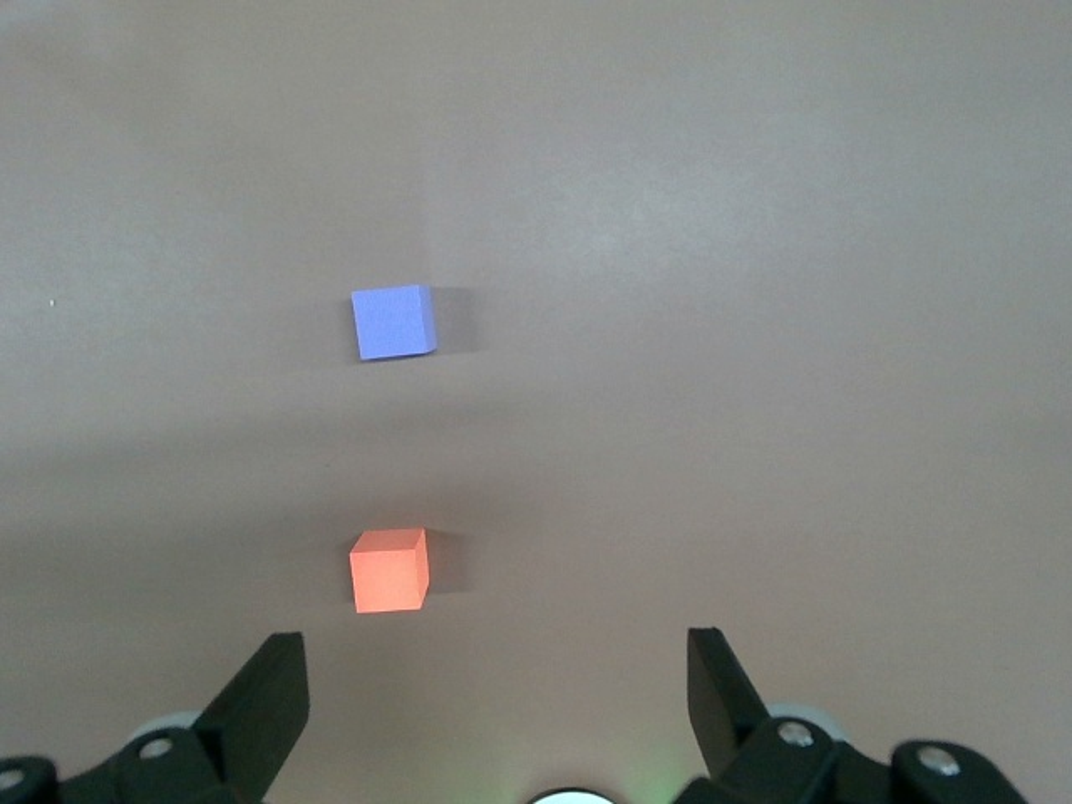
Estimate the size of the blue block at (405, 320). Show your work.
True span: about 6.6 cm
Opposite edges: (358, 325), (433, 318)
Span in pixels = sqrt((433 - 358)^2 + (325 - 318)^2) = 75 px
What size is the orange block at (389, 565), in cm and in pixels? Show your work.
True span: about 7.9 cm
Opposite edges: (387, 529), (392, 610)
Span in pixels = sqrt((392 - 387)^2 + (610 - 529)^2) = 81 px
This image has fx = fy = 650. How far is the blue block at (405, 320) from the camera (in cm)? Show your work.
Depth = focal length * true span / span in pixels = 650 * 6.6 / 75 = 57.2 cm
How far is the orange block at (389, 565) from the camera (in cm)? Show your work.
Depth = focal length * true span / span in pixels = 650 * 7.9 / 81 = 63.4 cm
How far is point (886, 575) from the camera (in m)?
0.67
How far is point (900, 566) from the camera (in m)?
0.67
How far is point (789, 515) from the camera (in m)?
0.66
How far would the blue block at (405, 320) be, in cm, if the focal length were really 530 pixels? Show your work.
Depth = focal length * true span / span in pixels = 530 * 6.6 / 75 = 46.6 cm
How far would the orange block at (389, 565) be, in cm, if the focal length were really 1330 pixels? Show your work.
Depth = focal length * true span / span in pixels = 1330 * 7.9 / 81 = 129.7 cm
